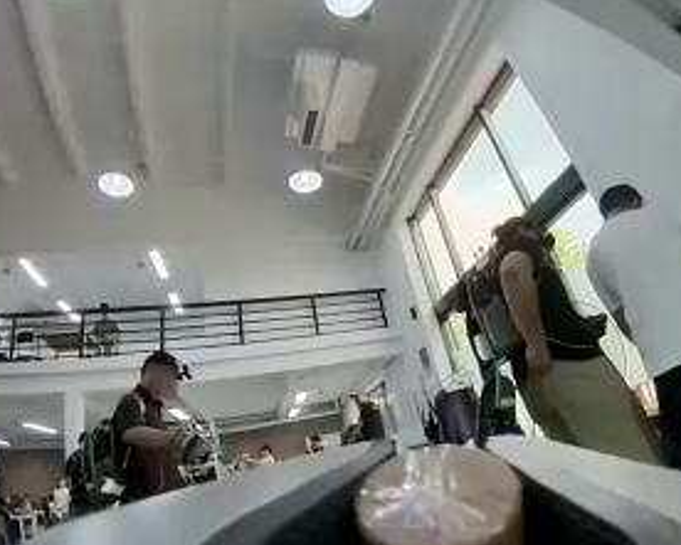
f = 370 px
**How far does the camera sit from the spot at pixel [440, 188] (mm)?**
About 5709 millimetres

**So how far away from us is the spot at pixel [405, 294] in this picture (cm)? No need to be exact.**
About 630 centimetres

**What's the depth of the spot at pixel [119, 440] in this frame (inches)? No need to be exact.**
About 73 inches

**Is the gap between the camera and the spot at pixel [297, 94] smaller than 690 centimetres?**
Yes

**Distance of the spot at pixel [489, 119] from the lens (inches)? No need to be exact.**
About 170 inches

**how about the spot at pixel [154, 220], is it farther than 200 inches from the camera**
Yes

